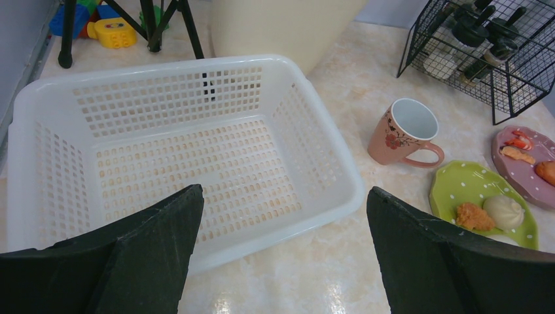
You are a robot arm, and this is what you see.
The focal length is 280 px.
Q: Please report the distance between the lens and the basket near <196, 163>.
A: about 16.5 inches
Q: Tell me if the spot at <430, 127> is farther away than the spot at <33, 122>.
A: yep
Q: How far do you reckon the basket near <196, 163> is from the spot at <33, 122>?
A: about 7.5 inches
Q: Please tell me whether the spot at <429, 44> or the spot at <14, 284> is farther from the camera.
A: the spot at <429, 44>
